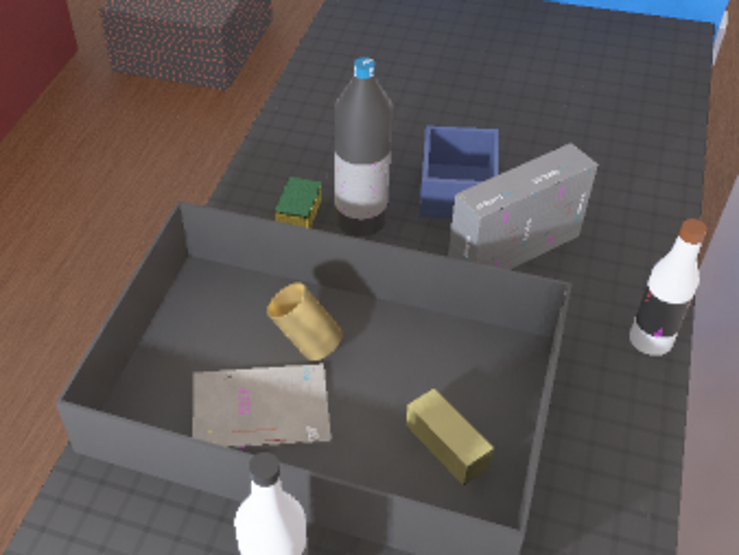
Measured in 3D, the distance from the bottle at (x=670, y=293) to the sponge at (x=298, y=202) is 0.59 m.
The real-world distance between the spot at (x=272, y=178) and the bin at (x=455, y=162) is approximately 0.33 m.
Comparing how far the spot at (x=272, y=178) and the bottle at (x=670, y=293) are from the camera, the nearer is the bottle at (x=670, y=293).
The image puts the sponge at (x=298, y=202) at a depth of 1.55 m.
The camera is separated from the bin at (x=455, y=162) by 1.68 m.
